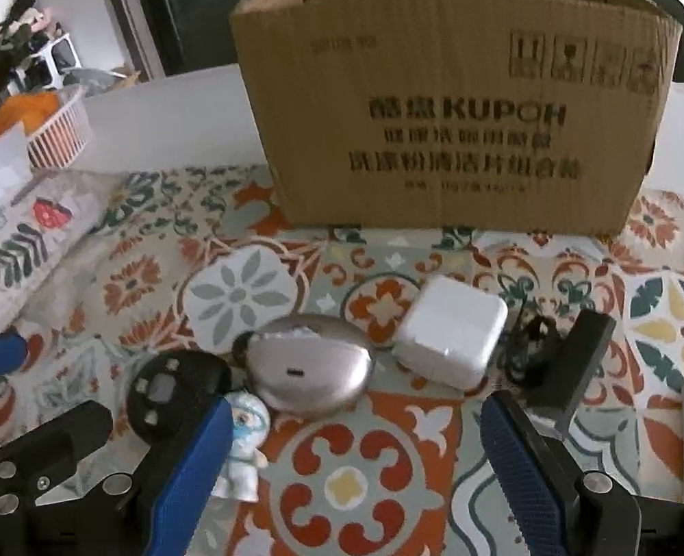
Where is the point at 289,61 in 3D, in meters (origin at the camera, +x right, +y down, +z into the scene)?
(-0.027, -0.109, 0.193)

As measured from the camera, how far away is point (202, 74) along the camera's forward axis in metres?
0.588

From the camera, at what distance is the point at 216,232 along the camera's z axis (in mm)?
303

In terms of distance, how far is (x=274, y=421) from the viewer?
0.649 feet

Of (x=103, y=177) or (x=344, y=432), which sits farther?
(x=103, y=177)

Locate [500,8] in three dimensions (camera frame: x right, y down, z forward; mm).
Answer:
(69, -121, 151)

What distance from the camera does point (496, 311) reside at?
0.613ft

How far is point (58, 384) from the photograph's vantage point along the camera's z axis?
0.758ft

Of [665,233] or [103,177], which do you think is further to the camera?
[103,177]

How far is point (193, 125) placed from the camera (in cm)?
44.6

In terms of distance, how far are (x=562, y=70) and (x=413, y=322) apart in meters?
0.143

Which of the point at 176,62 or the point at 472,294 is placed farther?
the point at 176,62

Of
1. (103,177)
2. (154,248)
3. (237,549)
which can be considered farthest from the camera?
(103,177)

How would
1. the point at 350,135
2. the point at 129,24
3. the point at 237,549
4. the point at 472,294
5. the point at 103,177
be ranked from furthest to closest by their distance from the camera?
the point at 129,24 → the point at 103,177 → the point at 350,135 → the point at 472,294 → the point at 237,549

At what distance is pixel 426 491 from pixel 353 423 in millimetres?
48

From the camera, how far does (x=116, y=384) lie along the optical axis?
0.740 ft

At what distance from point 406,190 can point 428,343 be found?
0.339 ft

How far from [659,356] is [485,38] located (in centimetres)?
18.8

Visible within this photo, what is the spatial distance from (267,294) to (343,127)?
10.8cm

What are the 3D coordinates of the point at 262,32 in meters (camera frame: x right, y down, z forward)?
(-0.040, -0.121, 0.181)

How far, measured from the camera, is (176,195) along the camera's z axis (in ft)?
1.143

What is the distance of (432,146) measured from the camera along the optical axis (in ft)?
0.715

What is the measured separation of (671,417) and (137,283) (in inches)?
13.58
